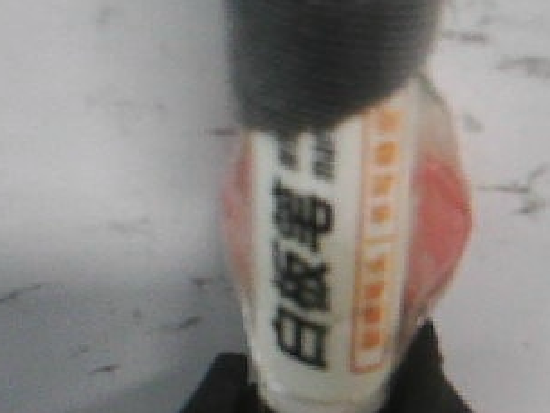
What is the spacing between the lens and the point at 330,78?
79 mm

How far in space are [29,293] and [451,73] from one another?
2.59 inches

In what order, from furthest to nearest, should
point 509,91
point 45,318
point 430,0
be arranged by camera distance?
point 45,318 > point 509,91 > point 430,0

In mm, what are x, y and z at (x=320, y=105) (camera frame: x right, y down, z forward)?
(4, -9, 80)

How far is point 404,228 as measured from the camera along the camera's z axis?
0.090 metres

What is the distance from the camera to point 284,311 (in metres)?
0.093

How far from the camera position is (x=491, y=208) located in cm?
11.1

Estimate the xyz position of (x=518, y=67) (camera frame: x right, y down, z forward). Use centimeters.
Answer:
(2.8, -1.6, 10.1)

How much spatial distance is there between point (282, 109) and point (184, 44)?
0.088ft

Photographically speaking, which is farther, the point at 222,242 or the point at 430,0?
the point at 222,242

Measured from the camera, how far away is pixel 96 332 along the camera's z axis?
12.8 cm

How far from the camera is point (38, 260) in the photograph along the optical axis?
4.83 inches

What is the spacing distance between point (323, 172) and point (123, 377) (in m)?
0.062

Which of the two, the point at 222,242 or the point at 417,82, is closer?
the point at 417,82

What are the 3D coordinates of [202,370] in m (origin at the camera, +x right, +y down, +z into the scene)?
(-0.010, 0.024, 0.129)

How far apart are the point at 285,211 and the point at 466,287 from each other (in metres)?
0.040

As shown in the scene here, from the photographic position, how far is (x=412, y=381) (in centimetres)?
10.4

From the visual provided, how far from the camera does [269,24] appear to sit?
7.9 cm

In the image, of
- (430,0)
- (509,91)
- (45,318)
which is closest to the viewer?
(430,0)

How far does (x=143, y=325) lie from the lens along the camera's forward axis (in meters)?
0.126

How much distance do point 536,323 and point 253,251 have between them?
48 mm

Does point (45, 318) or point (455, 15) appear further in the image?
point (45, 318)

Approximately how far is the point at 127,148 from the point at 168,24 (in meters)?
0.018
